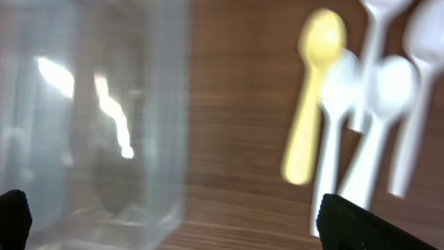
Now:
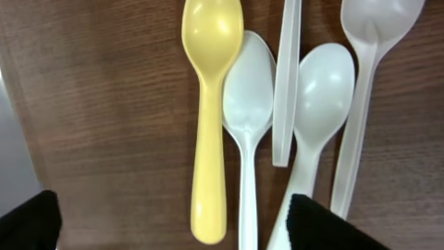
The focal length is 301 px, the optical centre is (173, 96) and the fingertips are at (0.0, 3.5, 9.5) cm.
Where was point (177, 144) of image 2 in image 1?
[284, 112]
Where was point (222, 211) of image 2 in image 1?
[309, 158]
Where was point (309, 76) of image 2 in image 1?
[383, 75]
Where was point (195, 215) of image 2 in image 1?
[286, 162]
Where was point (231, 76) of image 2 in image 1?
[330, 70]
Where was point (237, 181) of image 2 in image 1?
[322, 140]
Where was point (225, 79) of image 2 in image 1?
[325, 71]
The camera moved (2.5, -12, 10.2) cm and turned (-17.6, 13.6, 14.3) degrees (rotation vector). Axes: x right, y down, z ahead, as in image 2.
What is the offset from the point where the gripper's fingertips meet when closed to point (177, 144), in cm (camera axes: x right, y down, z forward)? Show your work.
Match in image 1: (284, 112)
Lens distortion: small
With the camera's turn undone = (284, 112) rotated by (17.6, -13.6, -14.3) degrees = (200, 1)
Parallax in y = 1 - 144 = -143 px
Pixels from centre = 1 - 96 = -95 px
Depth = (focal length × move down - pixels from centre × move ahead) / parallax = (301 × (-12) - (-95) × 10.2) / (-143) = (-3612 - (-969)) / (-143) = -2643 / (-143) = 18.5 cm
Right of the camera = (x - centre x) × depth / focal length = (177 - 173) × 18.5 / 301 = 0.2 cm
Down from the camera = (y - centre y) × depth / focal length = (144 - 96) × 18.5 / 301 = 3.0 cm
From the fingertips = (right, down, depth) - fingertips = (0.2, 3.0, 18.5) - (0.0, 3.5, 9.5) = (0.2, -0.5, 9.0) cm
Between the fingers? no
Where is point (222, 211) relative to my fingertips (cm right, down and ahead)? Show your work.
Match in image 1: (309, 158)
Lens distortion: small
With the camera's turn undone = (309, 158) rotated by (17.6, -13.6, -14.3) degrees = (229, 40)
Parallax in y = 40 - 211 = -171 px
Pixels from centre = 40 - 96 = -56 px
Depth = (focal length × move down - pixels from centre × move ahead) / parallax = (301 × (-12) - (-56) × 10.2) / (-171) = (-3612 - (-571.2)) / (-171) = -3040.8 / (-171) = 17.8 cm
Right of the camera = (x - centre x) × depth / focal length = (222 - 173) × 17.8 / 301 = 2.9 cm
Down from the camera = (y - centre y) × depth / focal length = (211 - 96) × 17.8 / 301 = 6.8 cm
From the fingertips = (right, down, depth) - fingertips = (2.9, 6.8, 17.8) - (0.0, 3.5, 9.5) = (2.9, 3.3, 8.3) cm
Between the fingers? no
